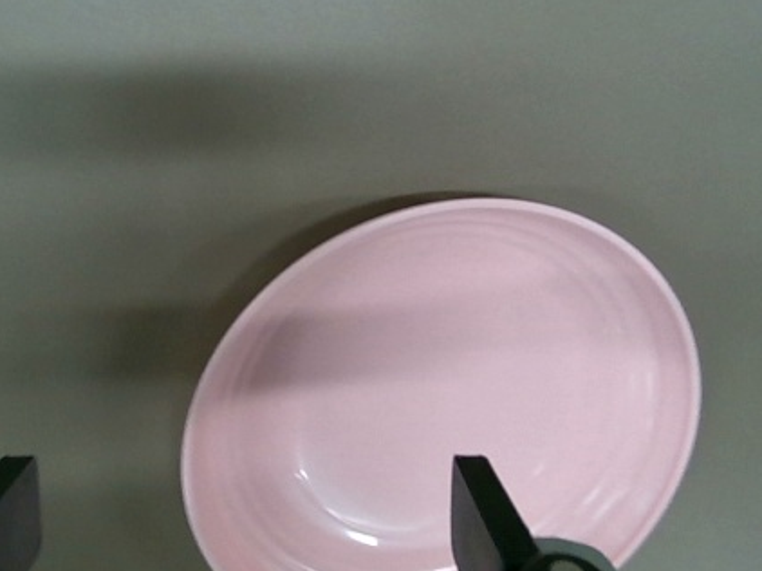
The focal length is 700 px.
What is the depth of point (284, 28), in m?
0.23
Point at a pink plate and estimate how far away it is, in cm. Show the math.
Location: (499, 329)
Endpoints: (188, 509), (684, 319)
Size in pixels = √((684 - 188)² + (509 - 319)²) = 531 px
Real size ≈ 19.2 cm
Depth = focal length × real size / size in pixels = 700 × 19.2 / 531 = 25.3 cm
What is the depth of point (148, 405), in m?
0.26
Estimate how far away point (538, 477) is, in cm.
28.9
